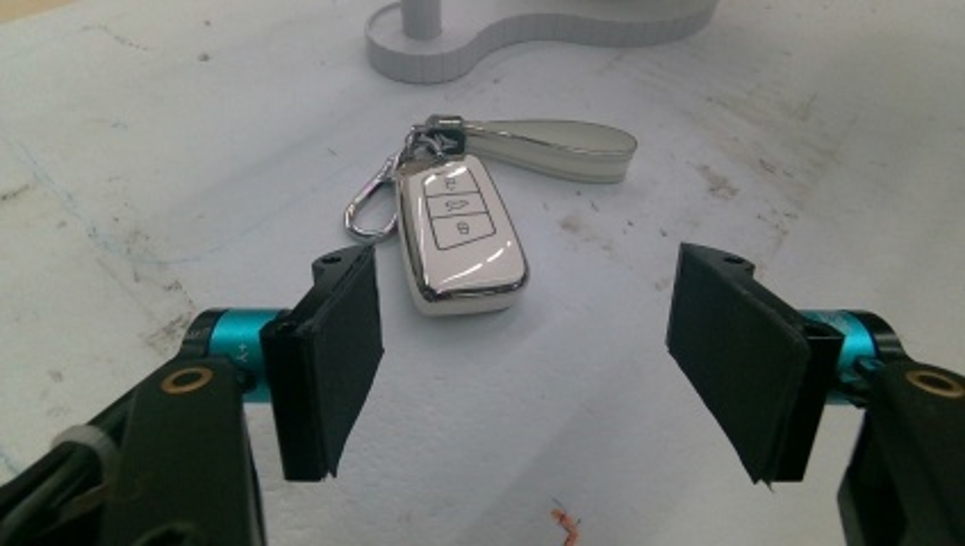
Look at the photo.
Estimate the distance between the camera and the key fob.
A: 244 mm
B: 74 mm
C: 164 mm
D: 110 mm
=> C
Is the key fob's width under 80 mm?
A: No
B: Yes
=> B
